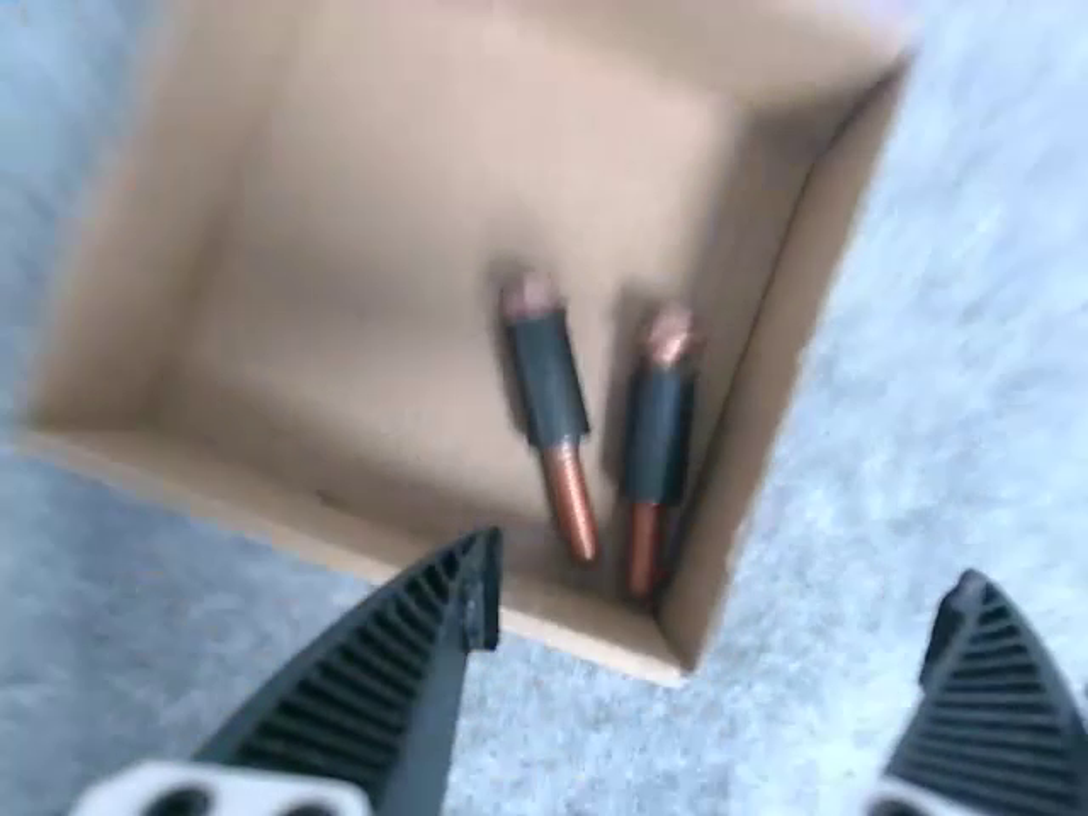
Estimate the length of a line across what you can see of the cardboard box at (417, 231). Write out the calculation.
Real size ≈ 16.3 cm
Endpoints: (128, 132), (797, 362)
Apparent size = √((797 − 128)² + (362 − 132)²) = 707 px
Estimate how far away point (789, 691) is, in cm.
22.2
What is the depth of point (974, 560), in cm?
22.7
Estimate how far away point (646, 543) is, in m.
0.21
